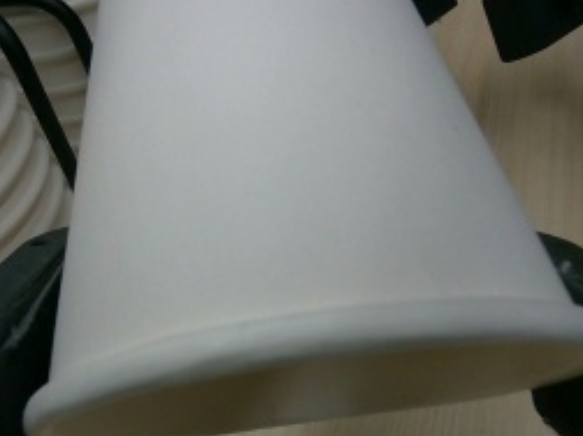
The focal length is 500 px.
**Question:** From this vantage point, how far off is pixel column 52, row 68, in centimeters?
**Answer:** 18.5 cm

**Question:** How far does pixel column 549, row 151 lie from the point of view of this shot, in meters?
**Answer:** 0.282 m

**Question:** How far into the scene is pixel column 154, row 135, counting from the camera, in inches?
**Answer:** 2.5 in

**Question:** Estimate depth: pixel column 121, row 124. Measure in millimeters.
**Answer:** 68 mm

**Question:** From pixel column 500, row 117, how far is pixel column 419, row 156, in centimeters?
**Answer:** 26.8 cm

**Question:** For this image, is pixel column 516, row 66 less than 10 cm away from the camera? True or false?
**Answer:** false

